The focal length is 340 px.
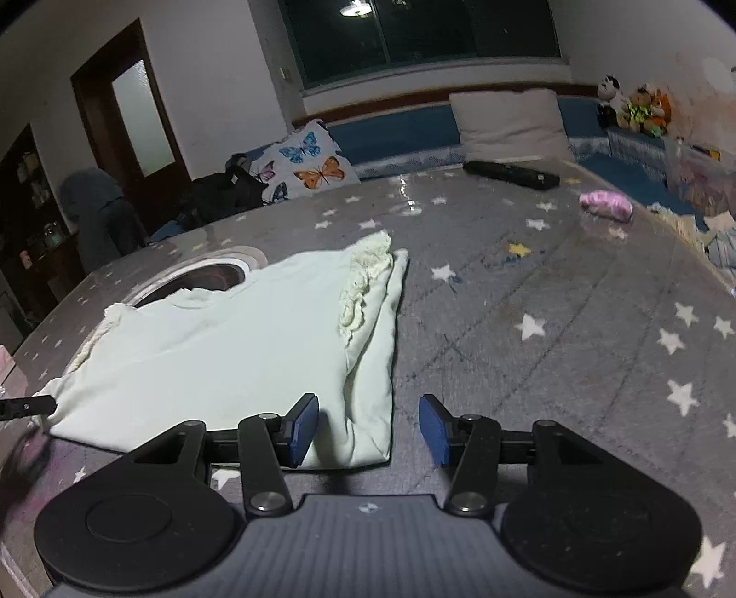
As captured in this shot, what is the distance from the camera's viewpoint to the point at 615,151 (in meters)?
1.334

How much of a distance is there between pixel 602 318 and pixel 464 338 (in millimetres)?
99

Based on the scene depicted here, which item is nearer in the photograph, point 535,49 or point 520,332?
point 520,332

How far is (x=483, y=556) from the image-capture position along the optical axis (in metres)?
0.040

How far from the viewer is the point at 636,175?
110.7 cm

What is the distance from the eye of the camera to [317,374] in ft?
0.636

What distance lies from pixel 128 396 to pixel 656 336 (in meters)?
0.415

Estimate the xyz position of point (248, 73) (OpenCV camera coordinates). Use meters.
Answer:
(-0.746, -1.518, 1.591)

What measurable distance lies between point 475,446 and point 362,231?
1.123ft

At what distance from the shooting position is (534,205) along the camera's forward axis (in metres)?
0.351

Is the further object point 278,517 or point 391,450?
point 391,450

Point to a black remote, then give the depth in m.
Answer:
(511,173), 0.419 m

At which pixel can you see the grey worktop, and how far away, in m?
(574,322), 0.193 m

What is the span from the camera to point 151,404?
0.744ft

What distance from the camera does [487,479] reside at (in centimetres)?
6.2

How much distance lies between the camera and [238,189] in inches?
60.40

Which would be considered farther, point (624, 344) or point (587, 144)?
point (587, 144)

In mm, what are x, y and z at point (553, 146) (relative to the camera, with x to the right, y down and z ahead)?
(952, -895, 1397)

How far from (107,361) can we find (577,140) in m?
2.126
